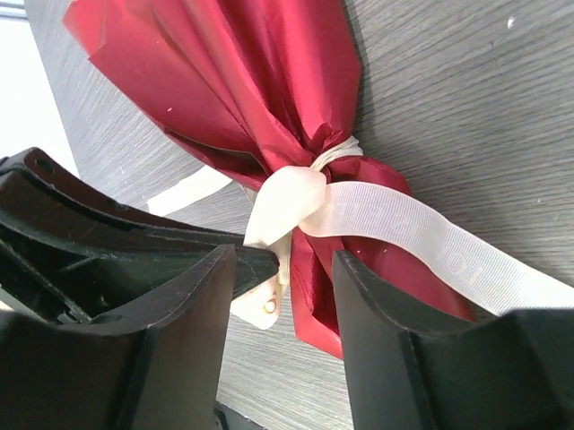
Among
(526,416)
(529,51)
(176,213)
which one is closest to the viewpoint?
(526,416)

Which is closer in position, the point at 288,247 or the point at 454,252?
the point at 454,252

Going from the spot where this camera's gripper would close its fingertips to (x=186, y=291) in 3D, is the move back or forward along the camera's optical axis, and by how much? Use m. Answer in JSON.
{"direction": "back", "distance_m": 0.056}

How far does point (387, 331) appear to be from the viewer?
6.9cm

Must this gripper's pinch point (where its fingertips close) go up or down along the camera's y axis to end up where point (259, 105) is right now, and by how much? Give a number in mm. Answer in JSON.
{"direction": "up", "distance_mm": 71}

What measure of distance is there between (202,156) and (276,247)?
0.078 metres

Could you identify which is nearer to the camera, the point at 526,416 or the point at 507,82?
the point at 526,416

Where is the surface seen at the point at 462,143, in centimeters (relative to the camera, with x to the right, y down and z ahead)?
(8.1, -3.3, 16.2)

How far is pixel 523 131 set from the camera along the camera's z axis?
14.3 centimetres

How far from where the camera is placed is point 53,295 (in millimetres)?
136

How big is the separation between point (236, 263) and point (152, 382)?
0.352 ft

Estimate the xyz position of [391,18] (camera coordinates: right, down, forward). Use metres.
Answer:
(0.050, -0.096, 0.170)

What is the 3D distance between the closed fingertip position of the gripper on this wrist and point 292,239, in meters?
0.035

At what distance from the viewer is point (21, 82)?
67.5 centimetres

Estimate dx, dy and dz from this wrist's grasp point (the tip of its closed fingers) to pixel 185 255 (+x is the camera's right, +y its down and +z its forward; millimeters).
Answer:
(-43, 0, 7)

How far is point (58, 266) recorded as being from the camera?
0.137 metres

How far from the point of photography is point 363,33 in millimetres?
183

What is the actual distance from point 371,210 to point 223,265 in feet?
0.230

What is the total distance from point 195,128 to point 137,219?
0.078m

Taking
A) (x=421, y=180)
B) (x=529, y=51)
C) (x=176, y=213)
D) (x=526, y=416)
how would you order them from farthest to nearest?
(x=176, y=213), (x=421, y=180), (x=529, y=51), (x=526, y=416)

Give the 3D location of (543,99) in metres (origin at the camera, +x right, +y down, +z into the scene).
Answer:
(0.100, -0.045, 0.136)

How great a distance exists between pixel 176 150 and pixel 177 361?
0.321 meters

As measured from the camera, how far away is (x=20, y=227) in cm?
11.7

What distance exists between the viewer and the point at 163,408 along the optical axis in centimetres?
7.2

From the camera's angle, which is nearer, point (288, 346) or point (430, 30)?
point (430, 30)

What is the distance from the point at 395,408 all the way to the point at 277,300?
130 millimetres

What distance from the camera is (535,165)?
0.143 meters
